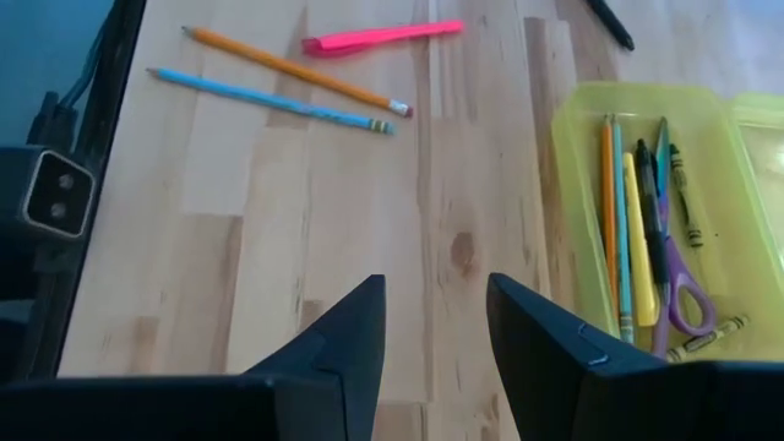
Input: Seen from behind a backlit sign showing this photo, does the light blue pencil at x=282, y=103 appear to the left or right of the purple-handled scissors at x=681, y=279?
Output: right
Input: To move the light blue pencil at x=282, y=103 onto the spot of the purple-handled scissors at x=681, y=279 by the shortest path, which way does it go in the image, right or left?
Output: right
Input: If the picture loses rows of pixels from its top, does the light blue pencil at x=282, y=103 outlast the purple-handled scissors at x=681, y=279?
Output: no
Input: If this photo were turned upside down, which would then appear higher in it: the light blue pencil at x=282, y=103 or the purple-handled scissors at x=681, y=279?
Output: the purple-handled scissors
